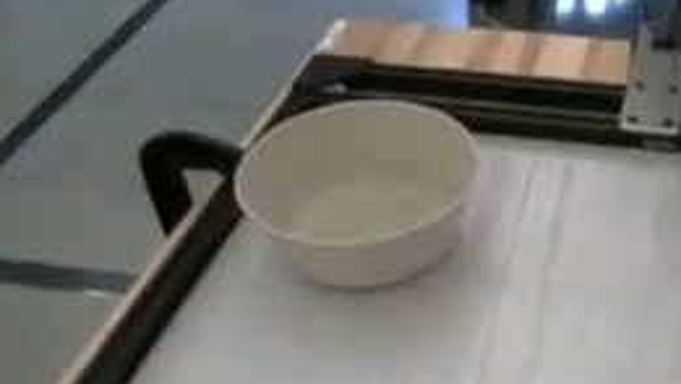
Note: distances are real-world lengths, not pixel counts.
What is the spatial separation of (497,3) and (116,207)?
1.33m

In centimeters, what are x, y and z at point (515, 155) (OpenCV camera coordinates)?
(15.4, -3.3, 74.1)

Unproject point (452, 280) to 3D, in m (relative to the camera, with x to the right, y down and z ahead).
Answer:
(0.083, 0.065, 0.622)

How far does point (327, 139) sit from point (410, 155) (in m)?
0.07

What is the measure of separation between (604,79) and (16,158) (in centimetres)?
201.5

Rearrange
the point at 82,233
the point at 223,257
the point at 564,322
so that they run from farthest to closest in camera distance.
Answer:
the point at 82,233
the point at 223,257
the point at 564,322

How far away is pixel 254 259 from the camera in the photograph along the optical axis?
675 millimetres

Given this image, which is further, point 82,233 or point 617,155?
point 82,233

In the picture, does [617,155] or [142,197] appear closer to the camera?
[617,155]

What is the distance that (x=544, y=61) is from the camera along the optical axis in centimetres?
82.4

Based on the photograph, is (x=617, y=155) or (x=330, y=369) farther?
(x=617, y=155)

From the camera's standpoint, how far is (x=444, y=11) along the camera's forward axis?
2855 mm

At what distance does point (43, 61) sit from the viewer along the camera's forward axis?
291.1 centimetres

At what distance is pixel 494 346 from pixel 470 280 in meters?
0.07

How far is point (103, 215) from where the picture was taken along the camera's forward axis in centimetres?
222.3

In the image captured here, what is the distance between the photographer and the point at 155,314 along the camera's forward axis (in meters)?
0.62

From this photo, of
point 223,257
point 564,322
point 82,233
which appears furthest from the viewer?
point 82,233

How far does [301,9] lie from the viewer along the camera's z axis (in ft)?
9.82

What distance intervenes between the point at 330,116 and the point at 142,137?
1875 mm

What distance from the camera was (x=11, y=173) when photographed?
243.0 centimetres

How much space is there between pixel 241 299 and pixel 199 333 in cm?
4.0

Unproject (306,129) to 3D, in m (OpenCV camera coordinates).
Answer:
(-0.022, -0.046, 0.680)

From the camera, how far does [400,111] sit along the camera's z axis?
680mm
